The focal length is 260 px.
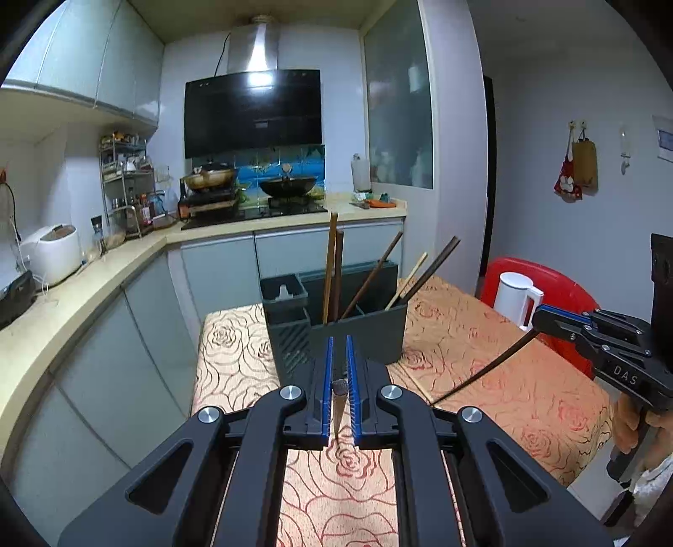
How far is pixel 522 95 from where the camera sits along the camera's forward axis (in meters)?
1.34

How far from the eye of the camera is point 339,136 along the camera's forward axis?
1544mm

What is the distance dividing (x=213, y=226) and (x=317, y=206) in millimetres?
572

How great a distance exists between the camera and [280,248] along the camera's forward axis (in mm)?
1180

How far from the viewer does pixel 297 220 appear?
1158 millimetres

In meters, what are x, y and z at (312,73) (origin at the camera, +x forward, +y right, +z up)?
(1.222, -0.146, 1.261)

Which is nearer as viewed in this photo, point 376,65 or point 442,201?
point 442,201

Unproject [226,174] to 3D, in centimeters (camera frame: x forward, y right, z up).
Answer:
(117.0, -56.4, 53.7)

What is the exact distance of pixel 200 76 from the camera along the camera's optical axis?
111.0 cm

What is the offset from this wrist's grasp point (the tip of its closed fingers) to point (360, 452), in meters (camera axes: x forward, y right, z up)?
(0.140, 0.030, -0.181)

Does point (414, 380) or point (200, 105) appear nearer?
point (414, 380)

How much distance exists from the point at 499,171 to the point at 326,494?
260.2cm

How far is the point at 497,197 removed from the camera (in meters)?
2.02

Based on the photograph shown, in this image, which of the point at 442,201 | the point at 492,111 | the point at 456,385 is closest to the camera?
the point at 456,385

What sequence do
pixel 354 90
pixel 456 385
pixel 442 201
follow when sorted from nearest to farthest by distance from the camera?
pixel 456 385, pixel 442 201, pixel 354 90

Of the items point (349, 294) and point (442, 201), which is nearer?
point (349, 294)

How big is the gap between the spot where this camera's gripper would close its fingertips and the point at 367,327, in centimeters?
24.5

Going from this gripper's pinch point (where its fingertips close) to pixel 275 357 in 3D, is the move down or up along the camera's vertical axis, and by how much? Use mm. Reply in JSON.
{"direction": "down", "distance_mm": 72}

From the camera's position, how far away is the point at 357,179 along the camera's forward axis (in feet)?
5.30

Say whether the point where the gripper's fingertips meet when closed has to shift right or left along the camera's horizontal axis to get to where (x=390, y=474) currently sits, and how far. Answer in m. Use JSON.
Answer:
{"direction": "right", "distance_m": 0.065}

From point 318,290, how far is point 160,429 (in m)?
0.83

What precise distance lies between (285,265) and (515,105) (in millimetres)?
2325

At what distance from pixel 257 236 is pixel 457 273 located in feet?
3.14

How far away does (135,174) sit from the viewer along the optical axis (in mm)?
1027

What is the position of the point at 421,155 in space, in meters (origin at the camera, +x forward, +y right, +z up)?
(1.045, 0.391, 0.565)

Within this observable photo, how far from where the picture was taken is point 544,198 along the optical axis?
4.987 ft

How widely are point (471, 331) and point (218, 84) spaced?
1719 mm
